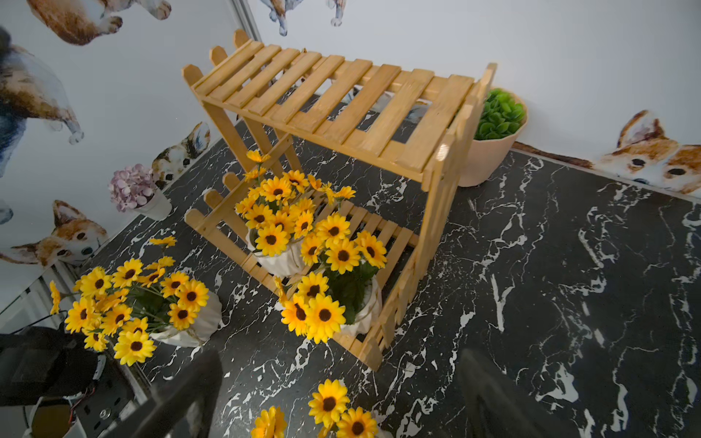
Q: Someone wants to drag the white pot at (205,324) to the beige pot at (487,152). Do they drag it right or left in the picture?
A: Right.
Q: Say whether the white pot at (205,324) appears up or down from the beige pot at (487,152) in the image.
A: Down.
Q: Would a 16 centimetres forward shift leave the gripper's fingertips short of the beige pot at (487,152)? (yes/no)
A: Yes.
